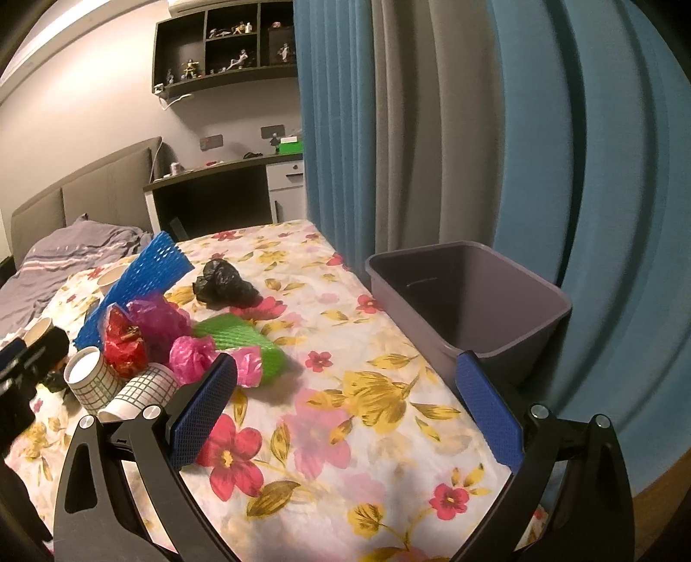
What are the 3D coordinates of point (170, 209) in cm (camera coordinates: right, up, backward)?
(-106.7, 45.3, -135.3)

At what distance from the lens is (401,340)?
0.29m

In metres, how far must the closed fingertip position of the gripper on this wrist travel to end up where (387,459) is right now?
0.11

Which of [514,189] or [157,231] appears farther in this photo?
[157,231]

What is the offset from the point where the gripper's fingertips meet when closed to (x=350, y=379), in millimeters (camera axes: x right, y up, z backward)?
(5, -56, -117)

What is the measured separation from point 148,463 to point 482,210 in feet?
1.65

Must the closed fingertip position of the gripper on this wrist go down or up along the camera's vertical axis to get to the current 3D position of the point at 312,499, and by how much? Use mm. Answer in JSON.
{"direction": "down", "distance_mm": 116}

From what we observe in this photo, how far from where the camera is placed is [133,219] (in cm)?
128.5

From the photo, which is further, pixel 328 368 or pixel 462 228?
pixel 462 228

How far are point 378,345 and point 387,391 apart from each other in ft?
0.21

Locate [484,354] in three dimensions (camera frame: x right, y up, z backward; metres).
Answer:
(0.122, -0.061, -0.204)

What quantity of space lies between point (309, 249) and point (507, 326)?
0.39 metres

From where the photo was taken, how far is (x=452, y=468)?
0.511 feet

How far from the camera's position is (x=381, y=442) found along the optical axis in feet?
0.61

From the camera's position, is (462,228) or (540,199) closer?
(540,199)

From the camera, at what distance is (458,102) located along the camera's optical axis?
1.126ft

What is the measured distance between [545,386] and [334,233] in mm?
908

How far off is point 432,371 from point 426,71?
510 mm

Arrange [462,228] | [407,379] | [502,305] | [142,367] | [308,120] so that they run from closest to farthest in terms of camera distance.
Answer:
[142,367] < [407,379] < [502,305] < [462,228] < [308,120]

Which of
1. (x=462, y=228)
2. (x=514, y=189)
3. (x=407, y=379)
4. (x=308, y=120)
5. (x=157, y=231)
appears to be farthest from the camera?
(x=157, y=231)

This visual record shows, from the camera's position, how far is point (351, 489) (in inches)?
5.91

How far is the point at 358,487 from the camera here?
0.496 ft

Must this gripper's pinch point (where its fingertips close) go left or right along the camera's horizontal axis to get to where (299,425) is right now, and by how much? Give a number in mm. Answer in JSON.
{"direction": "left", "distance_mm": 38}

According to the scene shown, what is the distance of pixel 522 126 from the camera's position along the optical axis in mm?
268

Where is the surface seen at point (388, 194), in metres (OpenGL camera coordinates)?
(0.095, 0.188, -0.538)

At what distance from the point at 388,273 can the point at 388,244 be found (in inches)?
8.28

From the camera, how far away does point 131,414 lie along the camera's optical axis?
131 millimetres
